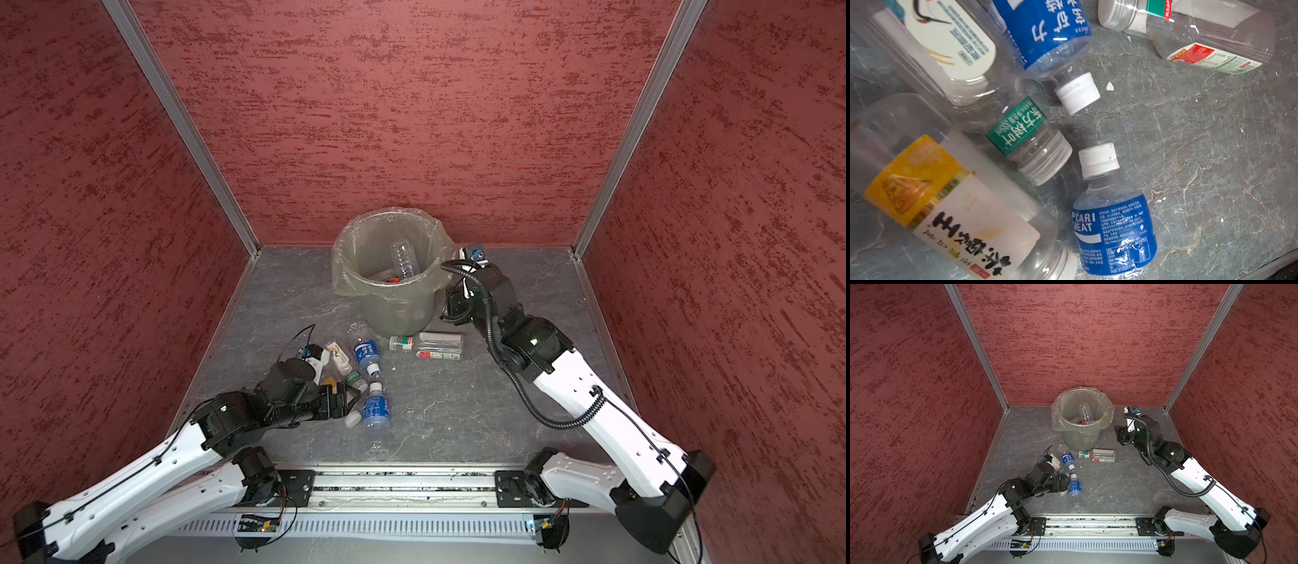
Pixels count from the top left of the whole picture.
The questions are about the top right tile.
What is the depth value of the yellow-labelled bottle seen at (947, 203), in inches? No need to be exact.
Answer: 5
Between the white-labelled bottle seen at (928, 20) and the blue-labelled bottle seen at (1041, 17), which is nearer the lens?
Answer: white-labelled bottle
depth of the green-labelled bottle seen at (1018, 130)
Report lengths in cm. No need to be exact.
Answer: 17
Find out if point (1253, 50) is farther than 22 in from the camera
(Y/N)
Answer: N.
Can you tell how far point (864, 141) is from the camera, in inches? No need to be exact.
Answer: 5
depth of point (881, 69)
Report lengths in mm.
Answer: 190
